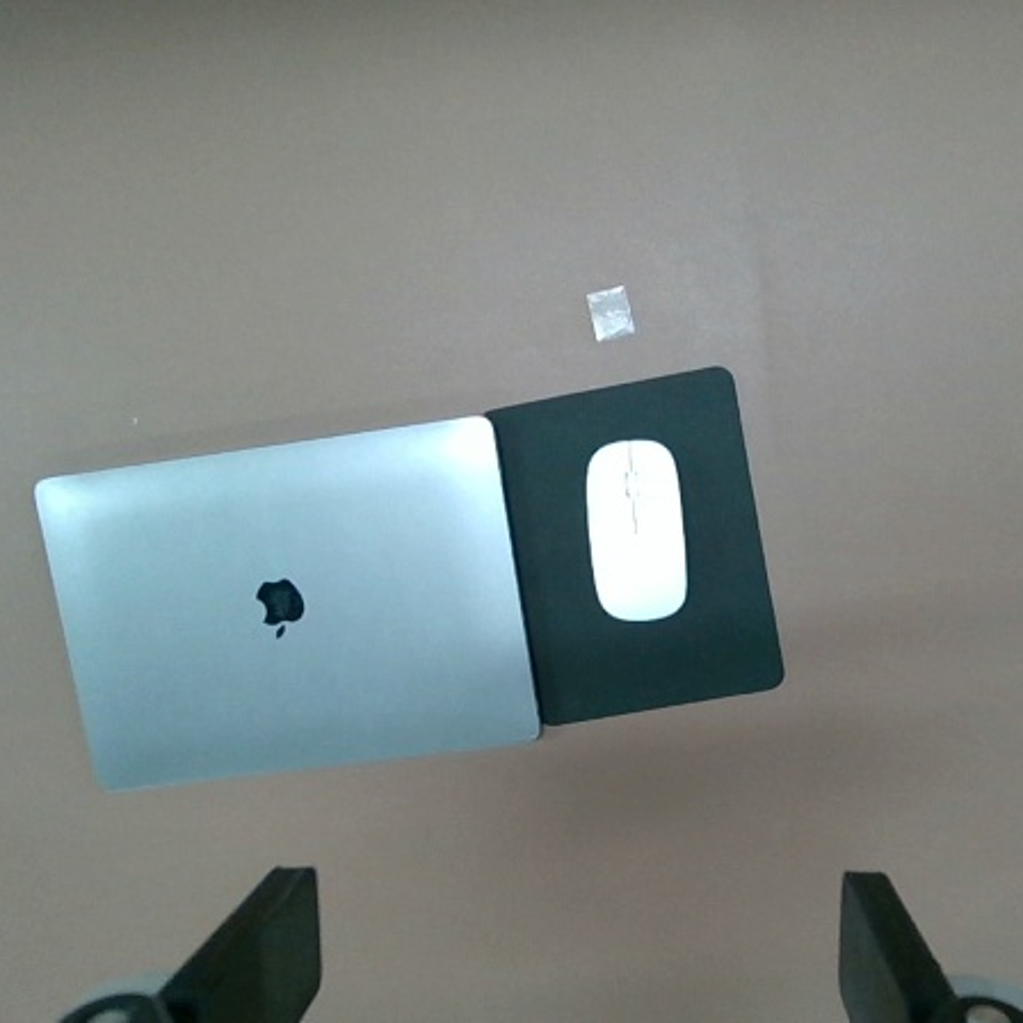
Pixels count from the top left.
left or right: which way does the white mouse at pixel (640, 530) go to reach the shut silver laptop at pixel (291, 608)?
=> left
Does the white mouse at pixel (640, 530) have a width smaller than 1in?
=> nope
